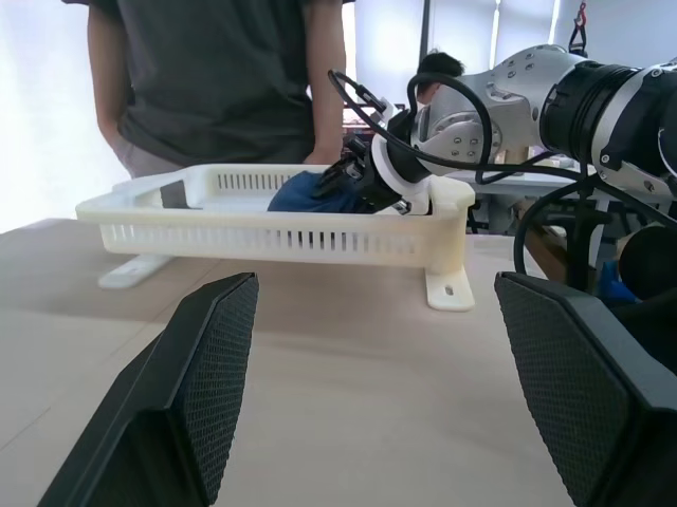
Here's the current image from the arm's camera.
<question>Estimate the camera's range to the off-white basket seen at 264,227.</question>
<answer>363 mm</answer>
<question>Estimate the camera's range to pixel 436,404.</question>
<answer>269 mm</answer>
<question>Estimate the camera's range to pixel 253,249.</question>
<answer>374 mm</answer>
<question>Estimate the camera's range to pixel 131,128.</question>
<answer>816 mm</answer>
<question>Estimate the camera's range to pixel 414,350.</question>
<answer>328 mm</answer>
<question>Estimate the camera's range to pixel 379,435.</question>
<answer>245 mm</answer>
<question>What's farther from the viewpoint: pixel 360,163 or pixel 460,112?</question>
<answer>pixel 360,163</answer>
